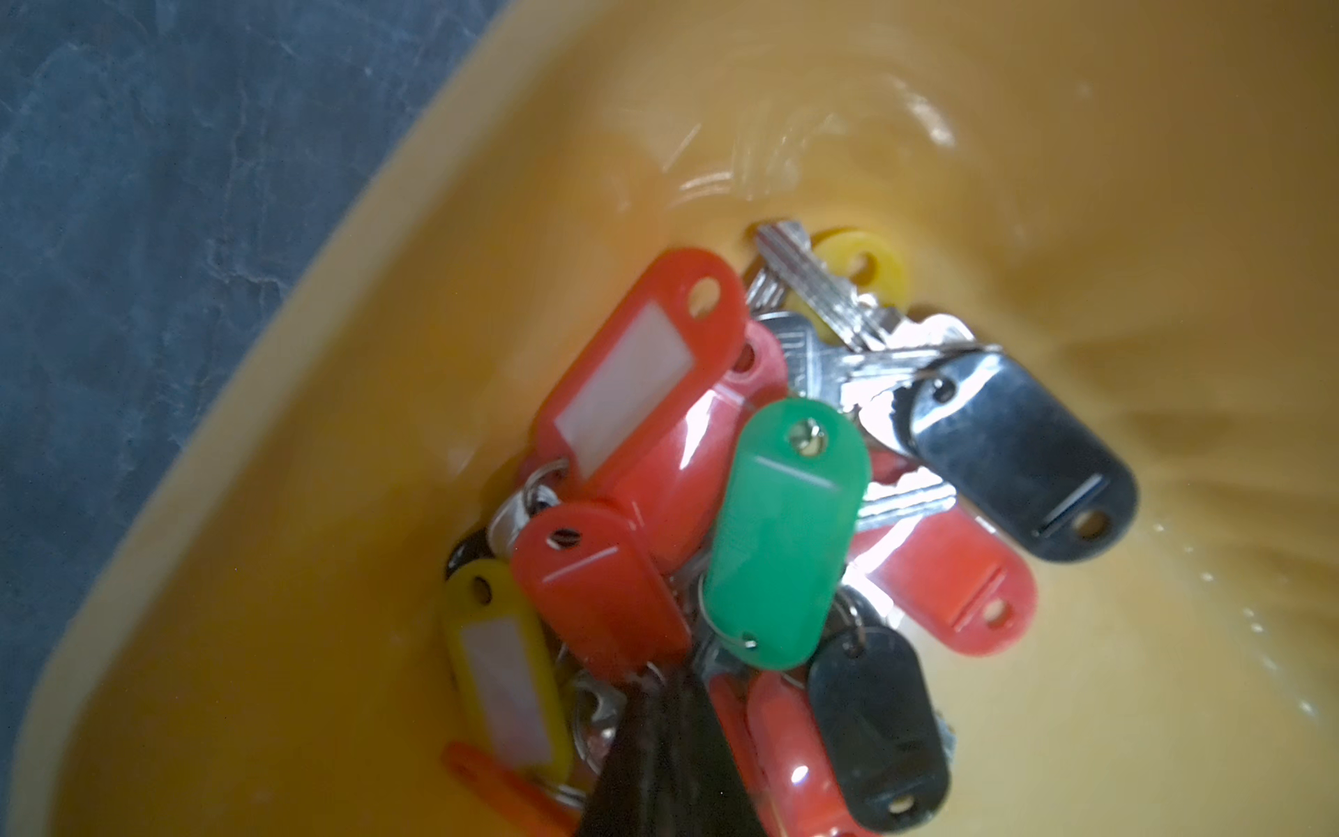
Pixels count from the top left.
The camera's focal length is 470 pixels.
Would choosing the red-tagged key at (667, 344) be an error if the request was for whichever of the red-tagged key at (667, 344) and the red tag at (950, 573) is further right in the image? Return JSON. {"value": "yes"}
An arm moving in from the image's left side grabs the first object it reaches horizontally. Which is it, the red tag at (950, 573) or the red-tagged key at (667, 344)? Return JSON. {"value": "the red-tagged key"}
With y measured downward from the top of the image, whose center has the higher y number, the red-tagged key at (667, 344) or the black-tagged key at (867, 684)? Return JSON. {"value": "the black-tagged key"}
